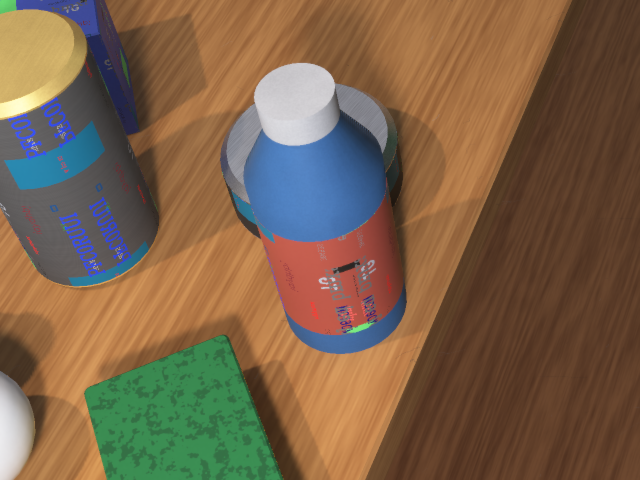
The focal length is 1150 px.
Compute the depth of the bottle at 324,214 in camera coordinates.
434 millimetres, roughly.
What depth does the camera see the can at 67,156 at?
486 millimetres or so.
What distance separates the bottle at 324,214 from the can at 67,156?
~123 millimetres
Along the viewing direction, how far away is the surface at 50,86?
463 millimetres or so.
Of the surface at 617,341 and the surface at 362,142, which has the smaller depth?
The surface at 362,142 is nearer.
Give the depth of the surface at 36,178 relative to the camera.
489 millimetres or so.
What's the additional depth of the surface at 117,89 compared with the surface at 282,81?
Just about 164 millimetres.
